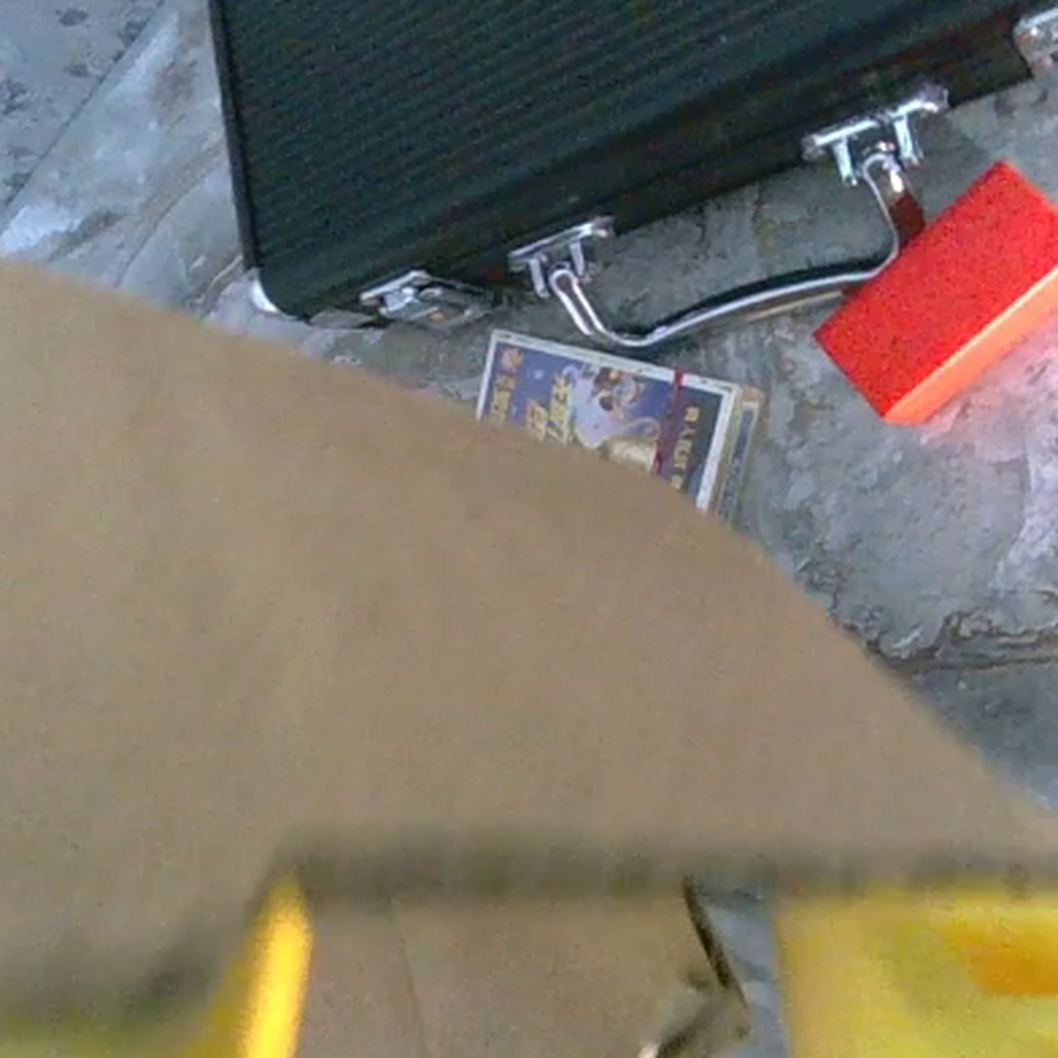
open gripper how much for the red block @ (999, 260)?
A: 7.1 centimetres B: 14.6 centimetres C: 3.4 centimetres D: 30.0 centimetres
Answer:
C: 3.4 centimetres
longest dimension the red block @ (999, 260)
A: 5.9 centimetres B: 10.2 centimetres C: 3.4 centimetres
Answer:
A: 5.9 centimetres
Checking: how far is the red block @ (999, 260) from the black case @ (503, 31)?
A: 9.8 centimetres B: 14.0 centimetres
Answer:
B: 14.0 centimetres
